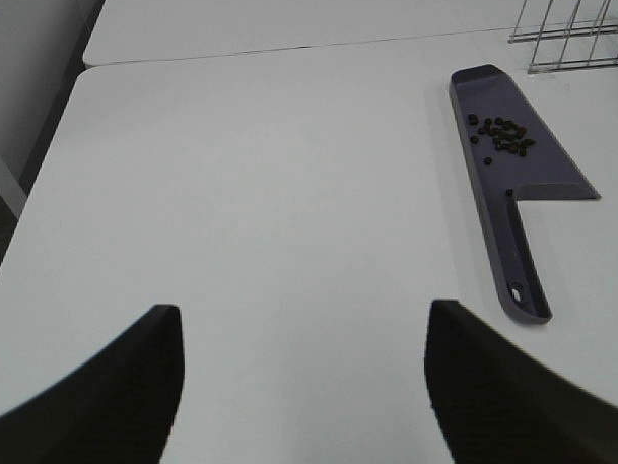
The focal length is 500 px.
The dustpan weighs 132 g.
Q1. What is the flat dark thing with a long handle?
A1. It is a dustpan.

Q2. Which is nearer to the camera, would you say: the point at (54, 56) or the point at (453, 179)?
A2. The point at (453, 179)

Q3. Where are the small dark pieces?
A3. In the dustpan.

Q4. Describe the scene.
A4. A mostly empty white table fills the view, with a dark dustpan holding small dark pieces on its right side. Part of a metal wire rack shows at the top right corner. Two dark gripper fingers reach in from the bottom edge.

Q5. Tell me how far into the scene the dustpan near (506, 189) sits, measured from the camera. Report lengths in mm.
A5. Approx. 481 mm

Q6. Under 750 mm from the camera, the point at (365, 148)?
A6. Yes

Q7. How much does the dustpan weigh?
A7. The dustpan weighs 132 g.

